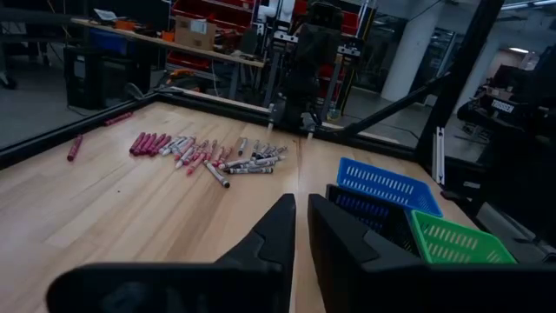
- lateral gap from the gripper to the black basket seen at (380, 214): 13.1 centimeters to the right
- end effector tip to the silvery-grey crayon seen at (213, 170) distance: 37.6 centimeters
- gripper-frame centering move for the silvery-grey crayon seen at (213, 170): 12.1 centimeters to the left and 12.2 centimeters down
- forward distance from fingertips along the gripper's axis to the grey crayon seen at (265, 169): 37.6 centimeters
